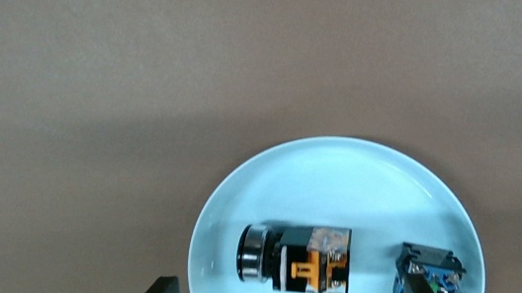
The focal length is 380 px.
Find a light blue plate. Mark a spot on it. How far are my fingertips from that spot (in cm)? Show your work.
Where the fingertips would meet: pixel (294, 283), depth ≈ 16.4 cm
Light blue plate: pixel (349, 183), depth ≈ 24.0 cm
Forward = object depth - fingertip depth = 24.0 - 16.4 = 7.6 cm
Right of the fingertips ≈ 3.0 cm
Down from the fingertips ≈ -3.4 cm
Straight-line distance = sqrt(forward^2 + right^2 + down^2) = sqrt(7.6^2 + 3.0^2 + (-3.4)^2) = 8.8 cm
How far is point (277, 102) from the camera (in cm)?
24.1
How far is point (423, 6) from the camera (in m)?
0.22
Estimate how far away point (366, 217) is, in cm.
24.3
